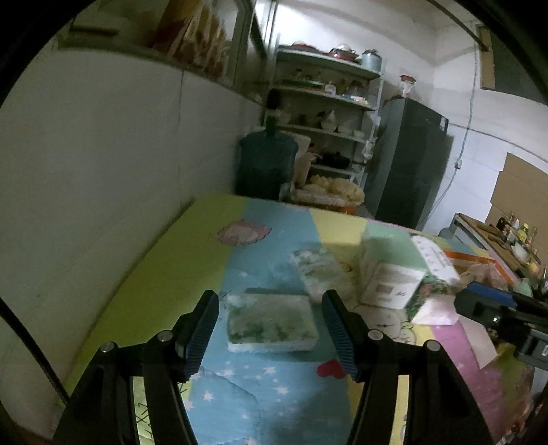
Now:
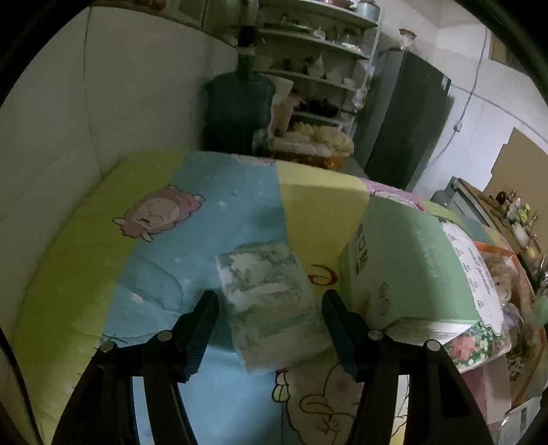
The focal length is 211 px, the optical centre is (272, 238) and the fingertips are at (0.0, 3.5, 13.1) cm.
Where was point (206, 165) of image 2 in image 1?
[264, 209]
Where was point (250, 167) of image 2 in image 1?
[293, 210]
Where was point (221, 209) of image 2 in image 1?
[282, 234]
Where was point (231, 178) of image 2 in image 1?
[283, 216]
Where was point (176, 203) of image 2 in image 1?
[252, 229]
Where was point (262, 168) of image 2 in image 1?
[302, 211]
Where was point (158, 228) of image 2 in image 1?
[246, 242]
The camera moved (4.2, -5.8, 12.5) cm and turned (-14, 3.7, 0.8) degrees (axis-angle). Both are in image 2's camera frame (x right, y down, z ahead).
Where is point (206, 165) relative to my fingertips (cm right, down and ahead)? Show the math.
Same point in image 1: (264, 209)
Lens distortion: too large to triangulate
Estimated depth ≈ 24.5 cm
Right of the camera ≈ -8.2 cm
Down from the camera ≈ -9.3 cm
From the fingertips = (right, down, depth) − fingertips = (-8.2, -9.3, 24.5) − (0.0, 3.5, 13.1) = (-8.2, -12.8, 11.4) cm
If I closed now, would that point be between the fingertips? no
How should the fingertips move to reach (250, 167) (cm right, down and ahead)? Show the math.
Same point in image 1: (293, 210)
Lens distortion: too large to triangulate
Estimated depth ≈ 25.3 cm
Right of the camera ≈ -2.8 cm
Down from the camera ≈ -8.9 cm
From the fingertips = (right, down, depth) − fingertips = (-2.8, -8.9, 25.3) − (0.0, 3.5, 13.1) = (-2.8, -12.4, 12.2) cm
If I closed now, would that point be between the fingertips? no
